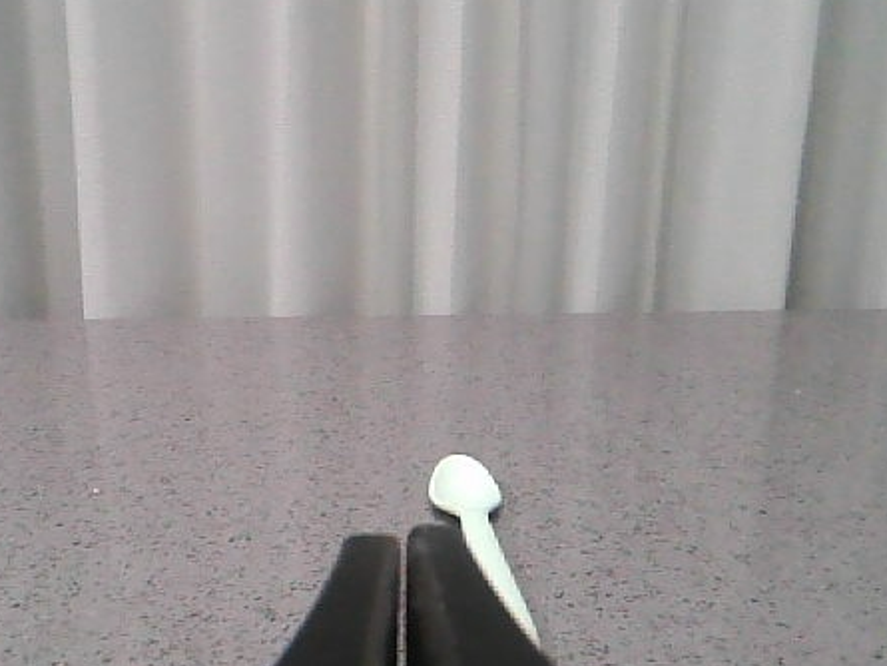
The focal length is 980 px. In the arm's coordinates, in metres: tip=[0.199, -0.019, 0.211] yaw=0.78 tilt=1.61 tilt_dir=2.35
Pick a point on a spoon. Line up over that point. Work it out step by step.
Spoon: at (461, 489)
Spot straight below the gripper: below the image
Error right in the image ≈ 0.037 m
Error up in the image ≈ 0.293 m
Image right, in the arm's axes = (cos(yaw), sin(yaw)) = (cos(0.78), sin(0.78)) = (0.711, 0.703)
Image up, in the arm's axes = (-sin(yaw), cos(yaw)) = (-0.703, 0.711)
Move = error right × image right + error up × image up = 0.037 × (0.711, 0.703) + 0.293 × (-0.703, 0.711) = (-0.180, 0.234) m
Goal = tip + move = (0.199, -0.019) + (-0.180, 0.234) = (0.019, 0.215) m
Length of the move = √((-0.180)² + 0.234²) = 0.295 m
Lined up to begin with (within 0.02 m)? 0.295 ≥ 0.02, so no
